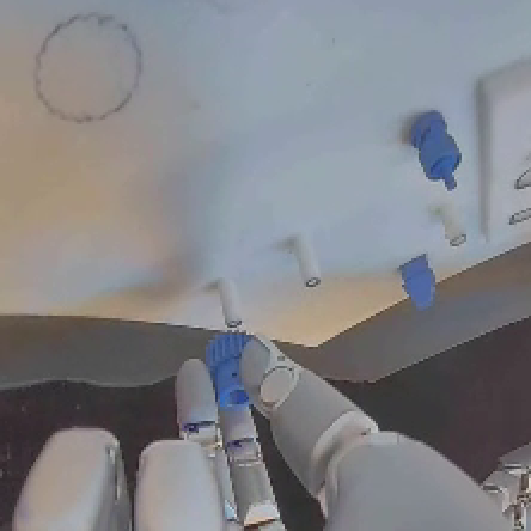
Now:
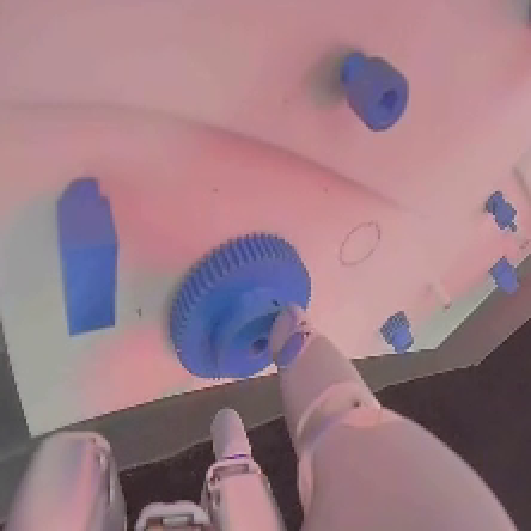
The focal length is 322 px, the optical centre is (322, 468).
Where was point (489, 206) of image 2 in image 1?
[417, 135]
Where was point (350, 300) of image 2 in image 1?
[119, 209]
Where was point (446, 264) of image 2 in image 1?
[326, 214]
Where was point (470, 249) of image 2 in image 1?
[372, 210]
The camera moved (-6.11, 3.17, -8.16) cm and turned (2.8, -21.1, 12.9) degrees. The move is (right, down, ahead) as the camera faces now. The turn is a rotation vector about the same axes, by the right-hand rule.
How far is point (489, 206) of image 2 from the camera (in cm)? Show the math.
In image 1: (417, 135)
Lens distortion: too large to triangulate
Depth ≈ 16.0 cm
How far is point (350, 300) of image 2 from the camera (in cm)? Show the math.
In image 1: (119, 209)
Lens distortion: too large to triangulate
Depth ≈ 18.3 cm
